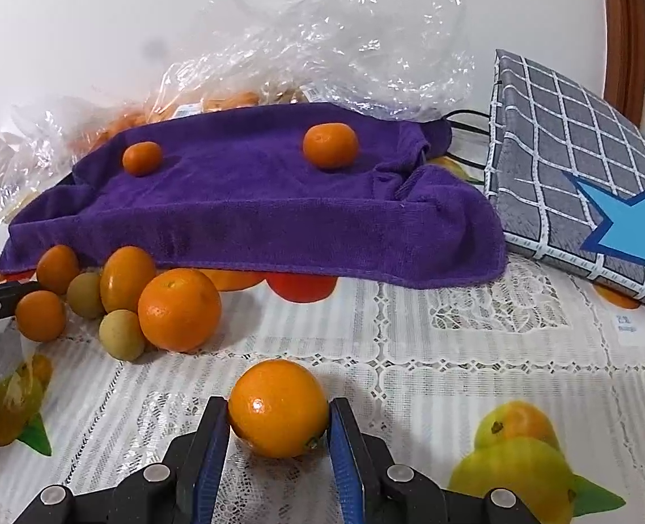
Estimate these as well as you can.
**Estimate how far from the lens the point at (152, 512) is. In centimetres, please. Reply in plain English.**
I'd say 5.1 cm.

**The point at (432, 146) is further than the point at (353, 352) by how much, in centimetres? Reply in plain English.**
14.4 cm more distance.

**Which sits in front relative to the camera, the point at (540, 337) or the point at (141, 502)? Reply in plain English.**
The closer one is the point at (141, 502).

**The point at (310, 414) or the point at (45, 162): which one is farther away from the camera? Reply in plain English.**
The point at (45, 162), it's more distant.

